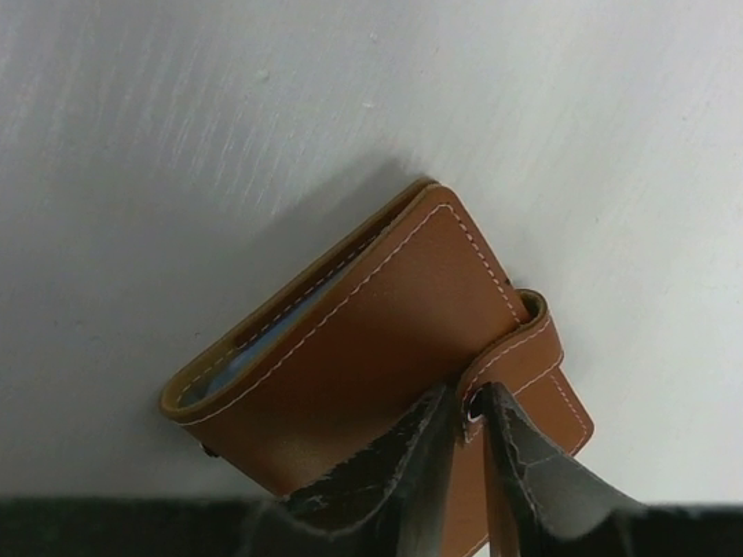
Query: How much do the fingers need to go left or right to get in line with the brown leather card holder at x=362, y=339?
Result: 0.020 m left
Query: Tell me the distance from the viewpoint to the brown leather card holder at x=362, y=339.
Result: approx. 0.128 m
